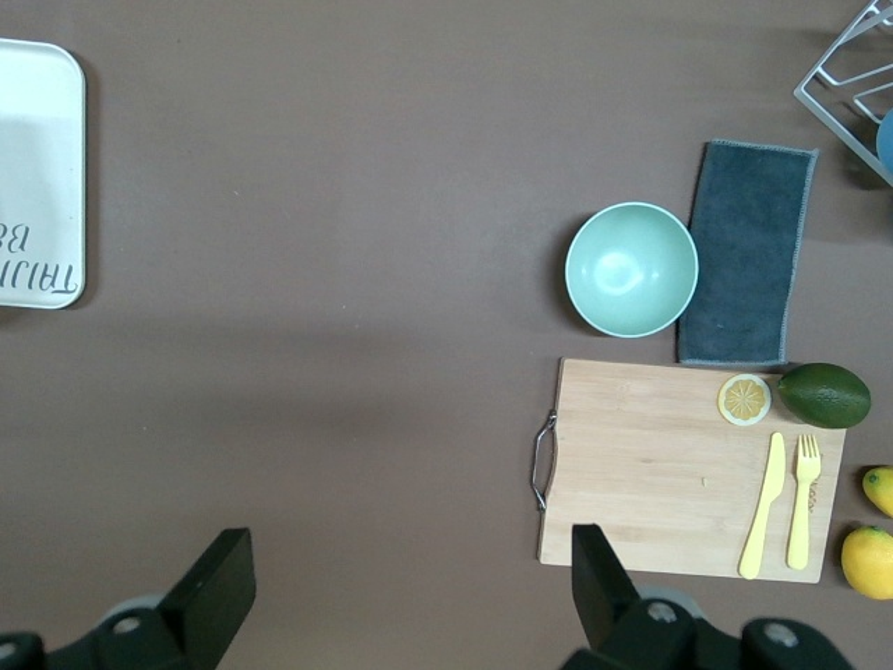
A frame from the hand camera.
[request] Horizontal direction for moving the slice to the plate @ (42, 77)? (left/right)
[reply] left
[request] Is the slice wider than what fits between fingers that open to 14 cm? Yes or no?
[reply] no
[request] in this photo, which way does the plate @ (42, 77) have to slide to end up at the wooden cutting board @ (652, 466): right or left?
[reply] right
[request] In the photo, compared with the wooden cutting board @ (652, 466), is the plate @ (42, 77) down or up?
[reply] up
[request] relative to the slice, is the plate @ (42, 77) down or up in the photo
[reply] up
